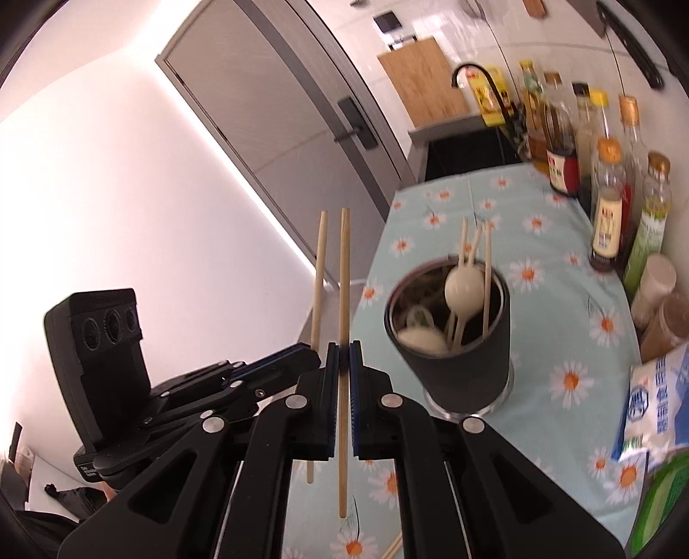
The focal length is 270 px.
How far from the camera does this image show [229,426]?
6.7 cm

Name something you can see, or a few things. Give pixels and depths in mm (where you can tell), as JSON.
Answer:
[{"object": "black holder", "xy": [465, 369], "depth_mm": 178}, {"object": "black tap", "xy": [496, 92], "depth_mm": 614}, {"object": "blue-and-white bag", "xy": [654, 404]}]

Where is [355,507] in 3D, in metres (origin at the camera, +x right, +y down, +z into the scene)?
(0.017, 0.277, 0.244)

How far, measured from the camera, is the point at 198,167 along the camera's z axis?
4.138ft

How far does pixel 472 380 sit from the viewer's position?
19.1 cm

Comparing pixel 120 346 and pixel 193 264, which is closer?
pixel 120 346

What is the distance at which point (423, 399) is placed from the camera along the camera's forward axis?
1.024 ft

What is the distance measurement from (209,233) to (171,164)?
0.479m

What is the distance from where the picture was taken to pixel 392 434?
0.069 meters

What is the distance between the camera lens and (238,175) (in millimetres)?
1490

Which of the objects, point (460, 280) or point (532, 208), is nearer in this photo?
point (460, 280)

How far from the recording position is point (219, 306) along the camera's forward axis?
137.7 cm

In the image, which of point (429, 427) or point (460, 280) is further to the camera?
point (460, 280)

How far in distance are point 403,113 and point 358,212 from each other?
64.9 cm

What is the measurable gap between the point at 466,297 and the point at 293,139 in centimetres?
132.6

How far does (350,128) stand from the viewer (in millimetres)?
1090

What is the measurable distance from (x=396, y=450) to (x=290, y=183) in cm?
156.9

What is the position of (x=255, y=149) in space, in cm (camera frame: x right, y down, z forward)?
(-49.8, -78.4, 131.9)
